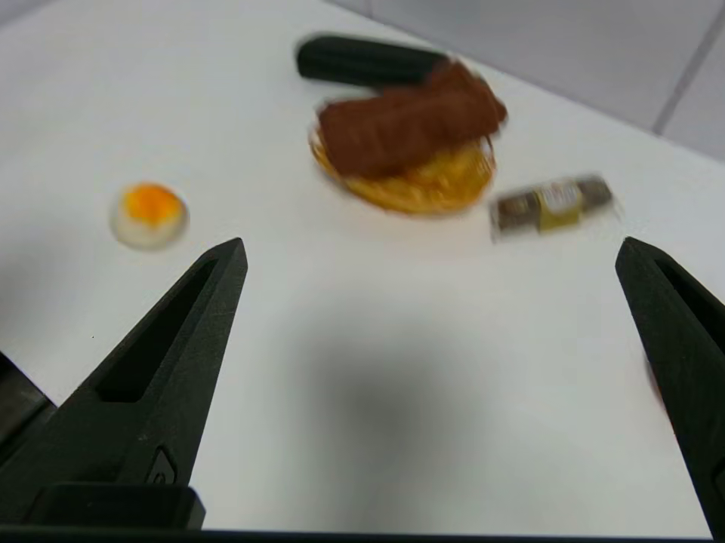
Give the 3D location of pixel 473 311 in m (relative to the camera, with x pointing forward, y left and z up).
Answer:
(0.424, -0.098, -0.035)

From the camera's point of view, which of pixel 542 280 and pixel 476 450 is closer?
pixel 476 450

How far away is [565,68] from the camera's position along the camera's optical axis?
1.779 feet

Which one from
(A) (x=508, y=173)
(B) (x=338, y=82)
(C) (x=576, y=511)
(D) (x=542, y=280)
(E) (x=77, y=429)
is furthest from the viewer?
(B) (x=338, y=82)

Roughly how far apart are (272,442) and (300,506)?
51 millimetres

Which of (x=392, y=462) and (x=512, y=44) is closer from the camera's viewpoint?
(x=392, y=462)

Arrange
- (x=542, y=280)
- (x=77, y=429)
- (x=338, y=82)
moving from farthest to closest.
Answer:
(x=338, y=82), (x=542, y=280), (x=77, y=429)

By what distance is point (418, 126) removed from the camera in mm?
430

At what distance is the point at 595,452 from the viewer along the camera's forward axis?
0.353 m

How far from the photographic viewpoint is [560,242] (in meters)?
0.459

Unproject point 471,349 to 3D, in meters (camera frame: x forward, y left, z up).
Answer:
(0.405, -0.091, -0.065)

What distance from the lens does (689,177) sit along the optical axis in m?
0.494

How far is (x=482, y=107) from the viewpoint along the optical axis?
43.0 centimetres

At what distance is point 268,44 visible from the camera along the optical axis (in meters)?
0.661

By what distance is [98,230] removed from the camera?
496 millimetres

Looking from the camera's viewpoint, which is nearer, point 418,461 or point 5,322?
point 418,461

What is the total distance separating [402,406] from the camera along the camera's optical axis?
0.382m

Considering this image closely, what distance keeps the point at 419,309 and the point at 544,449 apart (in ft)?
0.491

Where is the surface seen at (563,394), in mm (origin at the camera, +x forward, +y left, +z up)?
(379, -159, -97)

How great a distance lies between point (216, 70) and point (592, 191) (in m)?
0.478

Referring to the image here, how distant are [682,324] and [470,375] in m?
0.314

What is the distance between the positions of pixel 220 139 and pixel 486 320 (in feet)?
1.176

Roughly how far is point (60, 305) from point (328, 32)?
1.567 ft
